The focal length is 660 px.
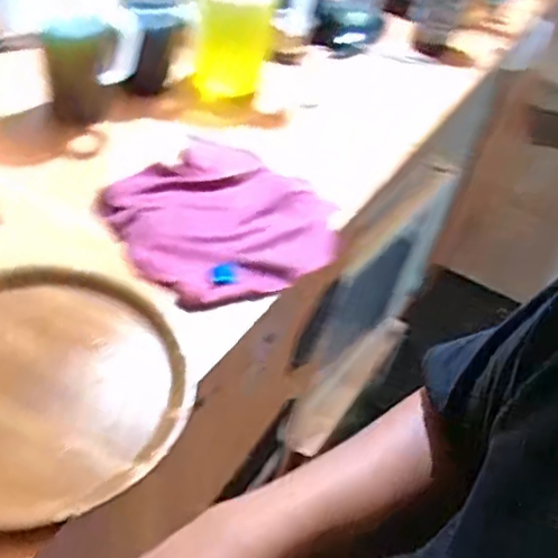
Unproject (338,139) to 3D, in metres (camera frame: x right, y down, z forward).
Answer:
(0.120, -0.288, 1.410)

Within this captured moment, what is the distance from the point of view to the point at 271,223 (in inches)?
31.96

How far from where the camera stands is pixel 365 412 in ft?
5.755

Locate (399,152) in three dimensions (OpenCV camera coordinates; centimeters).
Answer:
(25.7, -27.5, 149.3)

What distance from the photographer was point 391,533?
15.98 inches

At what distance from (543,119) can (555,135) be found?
0.137 meters

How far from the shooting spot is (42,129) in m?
0.945

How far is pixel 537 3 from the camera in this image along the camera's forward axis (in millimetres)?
1469

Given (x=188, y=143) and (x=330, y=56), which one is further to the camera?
(x=330, y=56)

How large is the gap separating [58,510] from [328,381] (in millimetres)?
980

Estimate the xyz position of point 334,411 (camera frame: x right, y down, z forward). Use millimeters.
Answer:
(113, 278, 1410)

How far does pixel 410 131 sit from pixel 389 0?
0.267 m

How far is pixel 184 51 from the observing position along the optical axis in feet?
3.640

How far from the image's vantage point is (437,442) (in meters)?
0.398

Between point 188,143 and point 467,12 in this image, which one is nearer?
point 188,143

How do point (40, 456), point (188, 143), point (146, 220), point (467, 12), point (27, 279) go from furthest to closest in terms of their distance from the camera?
1. point (467, 12)
2. point (188, 143)
3. point (146, 220)
4. point (27, 279)
5. point (40, 456)

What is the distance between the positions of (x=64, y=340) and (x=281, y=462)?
2.588 feet

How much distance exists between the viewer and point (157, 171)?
865mm

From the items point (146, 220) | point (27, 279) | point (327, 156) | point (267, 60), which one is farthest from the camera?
point (327, 156)

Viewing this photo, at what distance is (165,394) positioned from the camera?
0.603 meters

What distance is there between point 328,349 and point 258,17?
83.3cm

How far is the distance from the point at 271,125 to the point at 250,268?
345mm

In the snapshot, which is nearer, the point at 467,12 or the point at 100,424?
the point at 100,424
